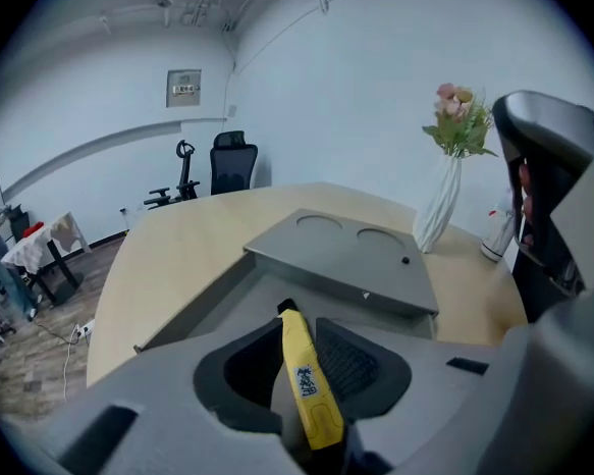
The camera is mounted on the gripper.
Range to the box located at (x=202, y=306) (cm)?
14.6 centimetres
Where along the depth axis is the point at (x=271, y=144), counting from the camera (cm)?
135.8 centimetres
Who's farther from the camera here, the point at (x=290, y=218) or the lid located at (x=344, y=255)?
the point at (x=290, y=218)
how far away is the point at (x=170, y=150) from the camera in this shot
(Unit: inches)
65.1 inches
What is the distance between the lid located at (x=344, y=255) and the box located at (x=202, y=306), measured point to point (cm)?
18.4 centimetres
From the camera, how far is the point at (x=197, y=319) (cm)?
14.1 centimetres
